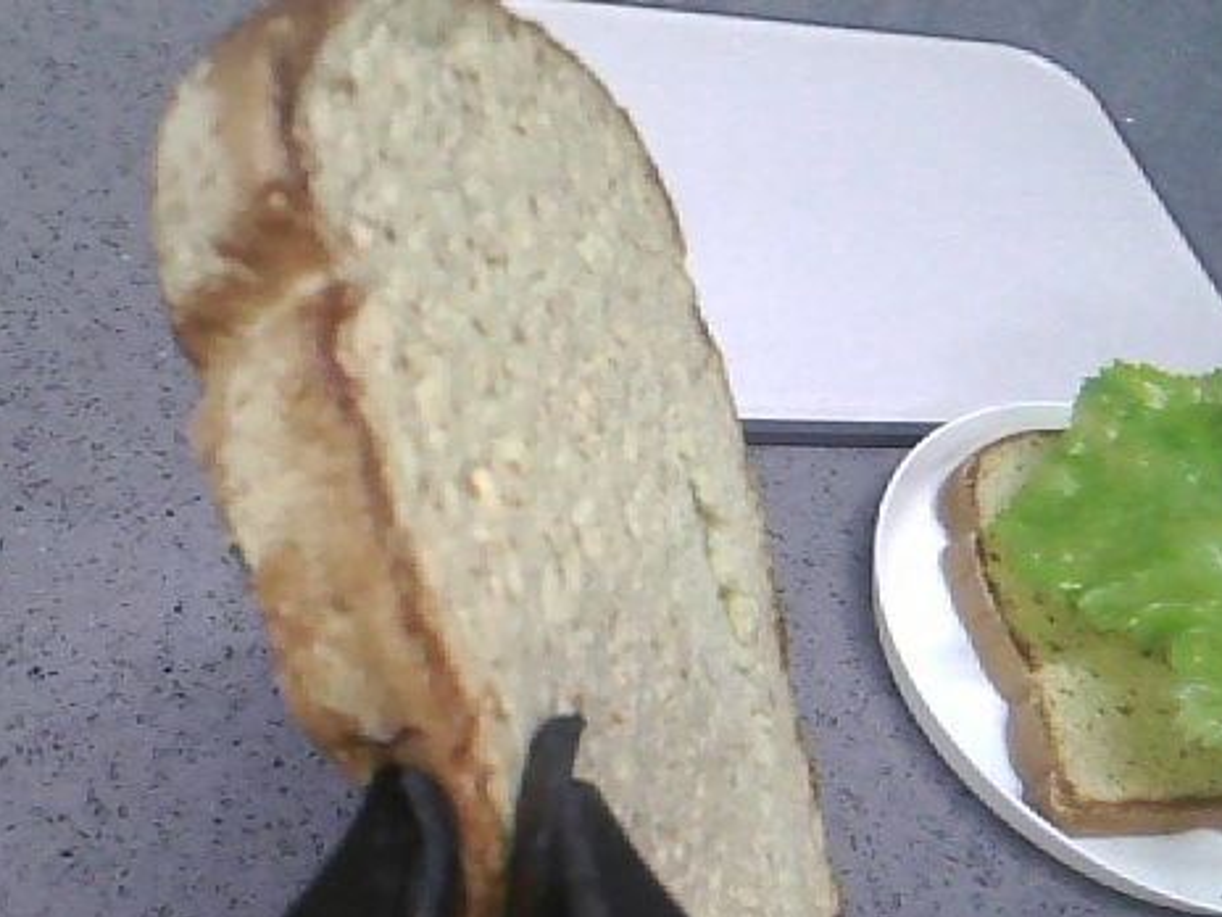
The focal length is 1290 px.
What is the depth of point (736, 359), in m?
0.452
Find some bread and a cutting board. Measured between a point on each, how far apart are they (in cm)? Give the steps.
Bread: at (1102, 757), depth ≈ 36.3 cm
Cutting board: at (930, 235), depth ≈ 51.3 cm
Difference in the image plane ≈ 18.5 cm
Depth difference = 51.3 - 36.3 = 15.0 cm
Straight-line distance = √(difference in the image plane² + depth difference²) = √(18.5² + 15.0²) = 23.8 cm
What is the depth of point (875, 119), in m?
0.551
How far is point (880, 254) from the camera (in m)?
0.501
